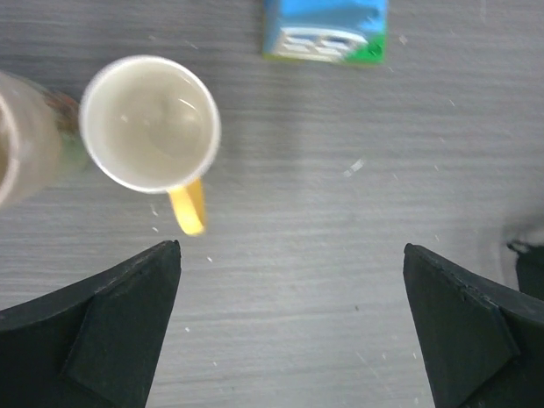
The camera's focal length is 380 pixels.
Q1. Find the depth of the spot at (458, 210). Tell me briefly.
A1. From where the picture was taken, the spot at (458, 210) is about 37.0 cm away.

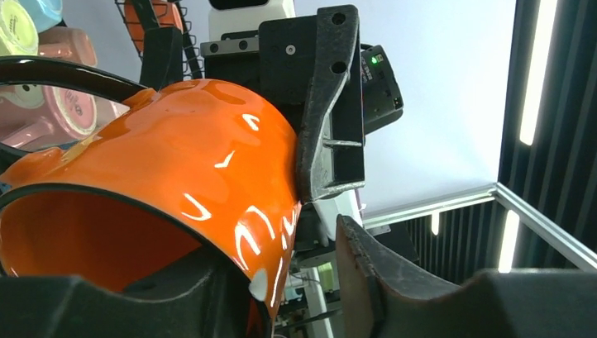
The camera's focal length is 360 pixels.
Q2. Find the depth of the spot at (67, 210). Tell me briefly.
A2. From where the picture was taken, the spot at (67, 210) is about 11.5 cm away.

